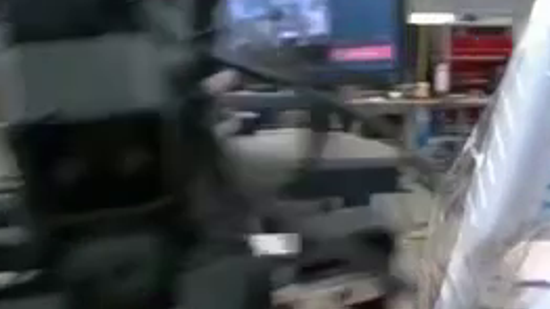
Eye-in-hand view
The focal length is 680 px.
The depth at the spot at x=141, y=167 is twenty-two centimetres.
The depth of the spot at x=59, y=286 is twenty-two centimetres.
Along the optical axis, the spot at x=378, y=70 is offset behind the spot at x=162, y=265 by seventy-five centimetres.
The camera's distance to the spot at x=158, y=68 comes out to twenty-two centimetres.
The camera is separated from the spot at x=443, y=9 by five hundred eleven centimetres.
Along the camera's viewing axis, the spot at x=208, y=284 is twenty-one centimetres out.
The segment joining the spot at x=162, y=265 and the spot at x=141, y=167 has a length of three centimetres.
